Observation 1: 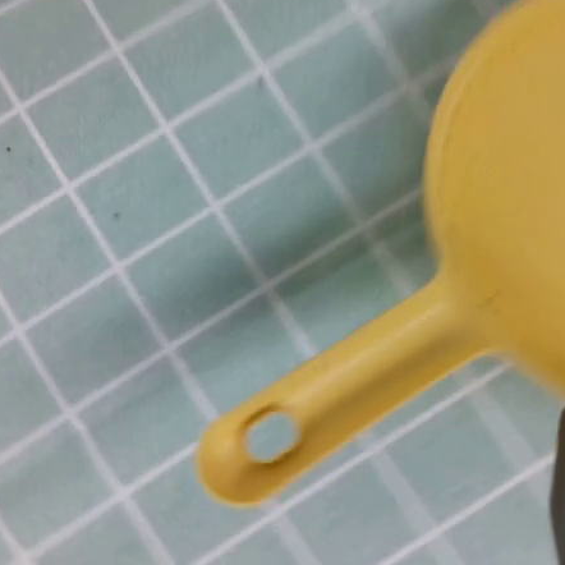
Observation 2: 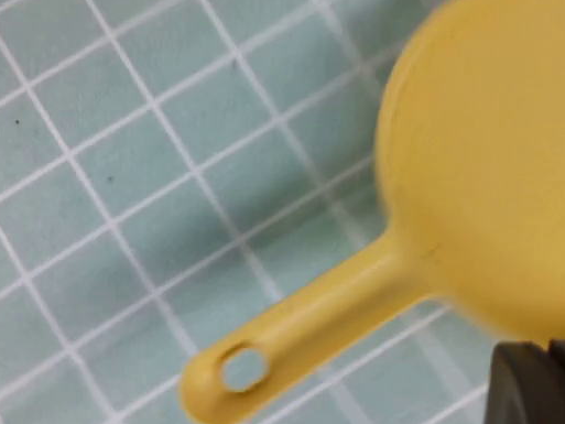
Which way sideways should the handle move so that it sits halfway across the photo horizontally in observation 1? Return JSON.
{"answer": "left"}
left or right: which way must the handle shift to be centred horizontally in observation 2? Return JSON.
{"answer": "left"}
